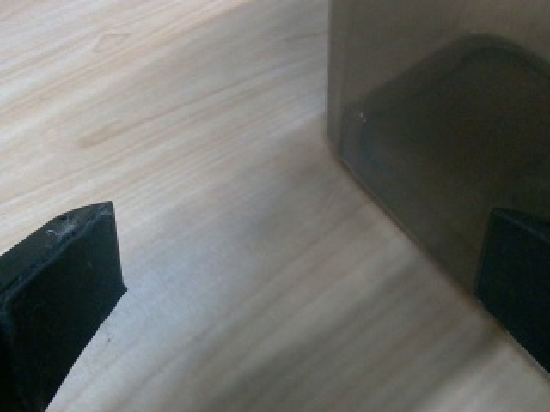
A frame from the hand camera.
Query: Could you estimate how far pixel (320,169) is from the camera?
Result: 16.4 cm
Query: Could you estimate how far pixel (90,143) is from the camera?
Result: 17.1 cm
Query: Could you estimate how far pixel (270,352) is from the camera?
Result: 13.0 cm
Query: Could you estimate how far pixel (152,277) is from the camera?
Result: 14.2 cm
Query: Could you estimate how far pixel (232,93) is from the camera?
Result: 18.4 cm
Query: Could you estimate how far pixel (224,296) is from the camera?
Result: 13.9 cm
